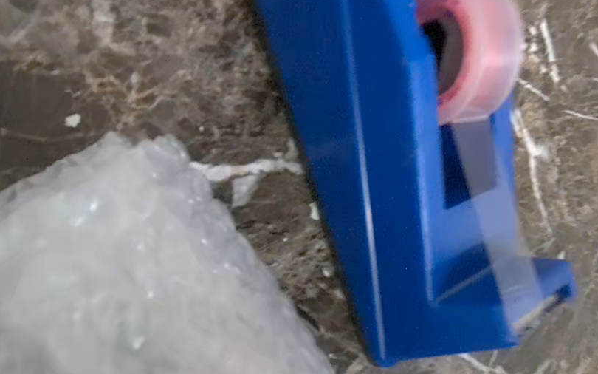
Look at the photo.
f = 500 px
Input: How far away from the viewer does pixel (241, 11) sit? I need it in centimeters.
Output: 20.0cm
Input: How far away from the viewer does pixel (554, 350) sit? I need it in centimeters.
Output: 24.7cm
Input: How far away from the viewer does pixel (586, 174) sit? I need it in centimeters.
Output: 29.3cm
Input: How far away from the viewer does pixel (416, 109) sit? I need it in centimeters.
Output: 14.8cm
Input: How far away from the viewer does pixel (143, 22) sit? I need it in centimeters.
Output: 18.0cm
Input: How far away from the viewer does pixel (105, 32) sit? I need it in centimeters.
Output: 17.4cm
